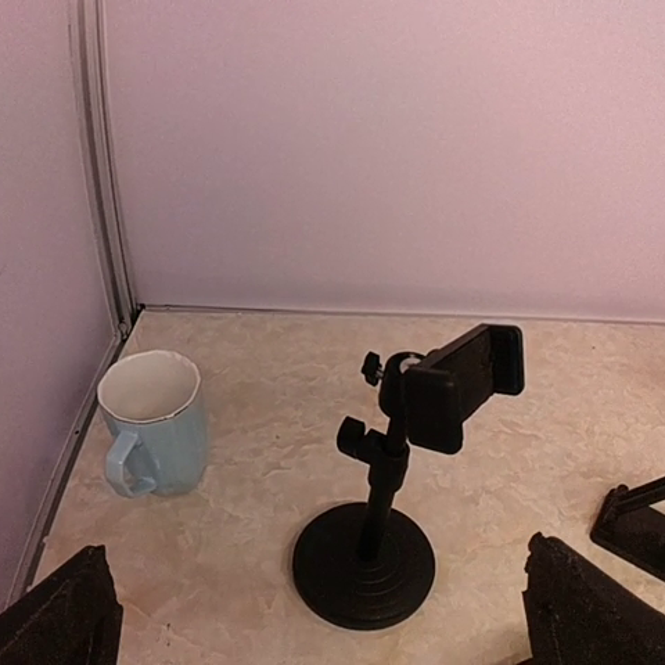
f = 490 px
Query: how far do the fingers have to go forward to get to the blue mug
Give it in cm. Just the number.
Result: 27.0
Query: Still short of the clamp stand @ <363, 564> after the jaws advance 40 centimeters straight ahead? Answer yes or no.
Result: No.
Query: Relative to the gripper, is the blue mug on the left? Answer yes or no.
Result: Yes.
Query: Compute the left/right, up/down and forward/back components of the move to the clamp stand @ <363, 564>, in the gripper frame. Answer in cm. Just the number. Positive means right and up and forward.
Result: [3.6, -21.9, 16.7]
